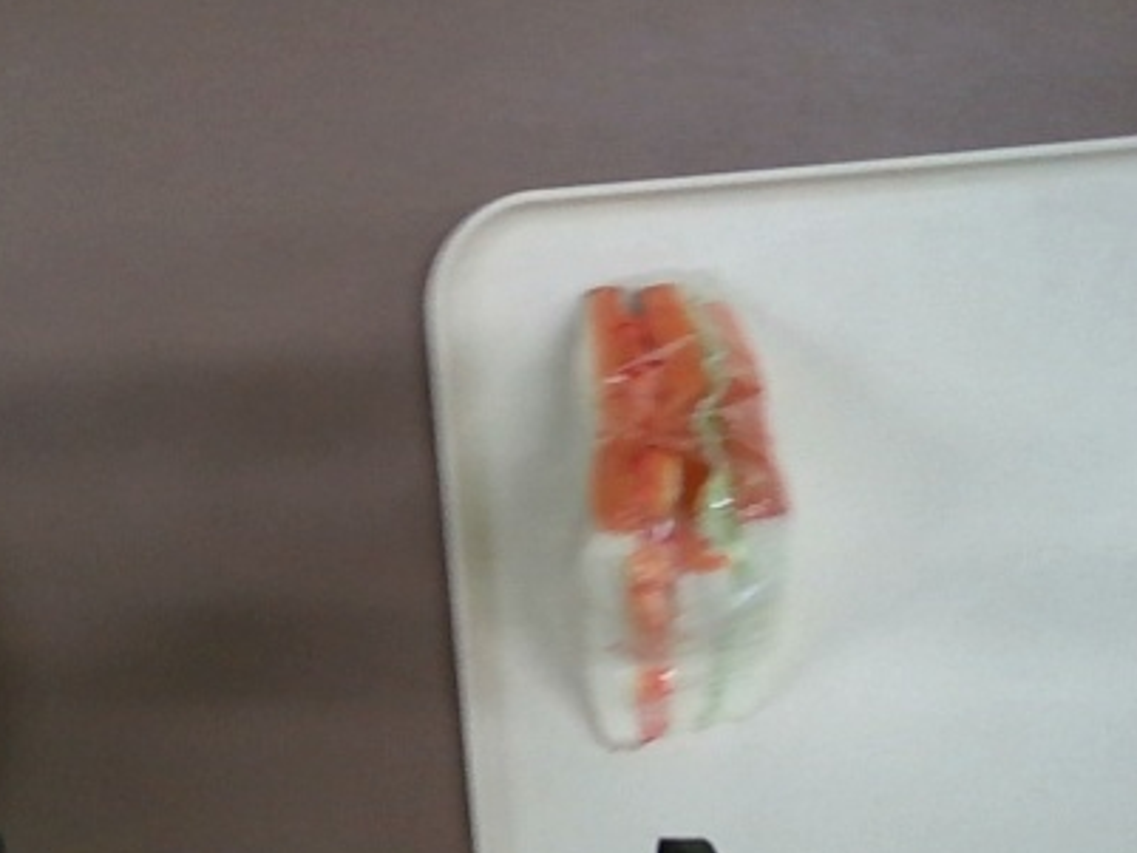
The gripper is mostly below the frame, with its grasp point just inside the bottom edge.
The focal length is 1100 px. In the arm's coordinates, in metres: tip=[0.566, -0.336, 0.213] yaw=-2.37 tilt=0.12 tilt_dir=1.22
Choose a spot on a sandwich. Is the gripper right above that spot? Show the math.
Sandwich: pixel (679, 517)
Where the gripper would land: (447, 525)
Error right in the image ≈ 0.072 m
Error up in the image ≈ 0.008 m
Image right, in the arm's axes = (cos(yaw), sin(yaw)) = (cos(-2.37), sin(-2.37)) = (-0.717, -0.697)
Image up, in the arm's axes = (-sin(yaw), cos(yaw)) = (0.697, -0.717)
Move = error right × image right + error up × image up = 0.072 × (-0.717, -0.697) + 0.008 × (0.697, -0.717) = (-0.046, -0.056) m
Goal = tip + move = (0.566, -0.336) + (-0.046, -0.056) = (0.520, -0.392) m
Length of the move = √((-0.046)² + (-0.056)²) = 0.072 m
Lined up (within 0.02 m)? 0.072 ≥ 0.02, so no
